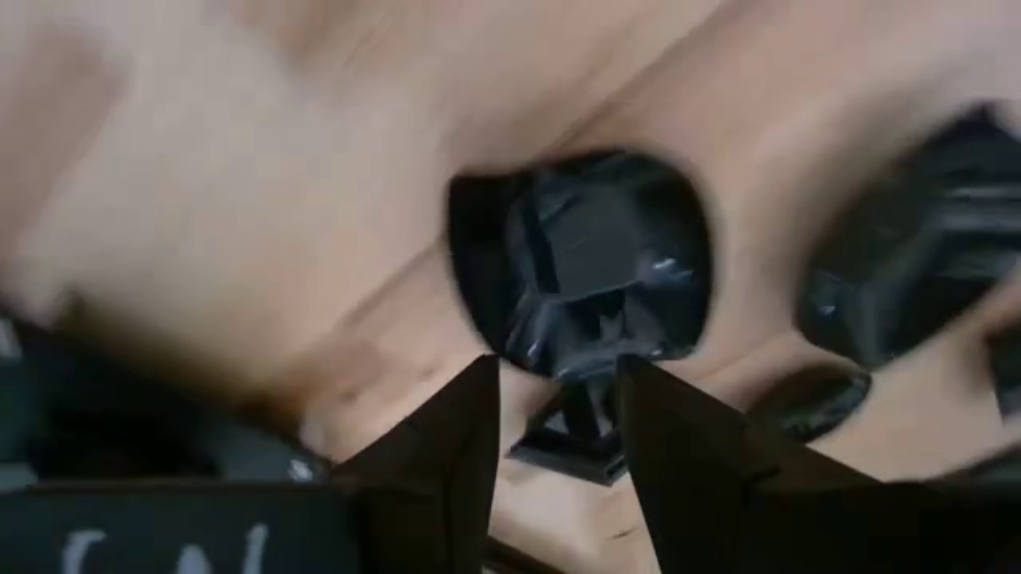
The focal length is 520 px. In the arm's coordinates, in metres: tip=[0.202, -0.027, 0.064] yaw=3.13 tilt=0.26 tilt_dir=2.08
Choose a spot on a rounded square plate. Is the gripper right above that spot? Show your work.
Rounded square plate: at (583, 254)
Where the gripper would land: (522, 251)
Gap right in the image ≈ 0.019 m
Gap up in the image ≈ -0.003 m
Image right, in the arm's axes = (cos(yaw), sin(yaw)) = (cos(3.13), sin(3.13)) = (-1.000, 0.012)
Image up, in the arm's axes = (-sin(yaw), cos(yaw)) = (-0.012, -1.000)
Move = gap right × image right + gap up × image up = 0.019 × (-1.000, 0.012) + (-0.003) × (-0.012, -1.000) = (-0.019, 0.003) m
Target = tip + move = (0.202, -0.027) + (-0.019, 0.003) = (0.183, -0.024) m
Length of the move = √((-0.019)² + 0.003²) = 0.019 m
Lined up (within 0.02 m)? 0.019 < 0.02, so yes
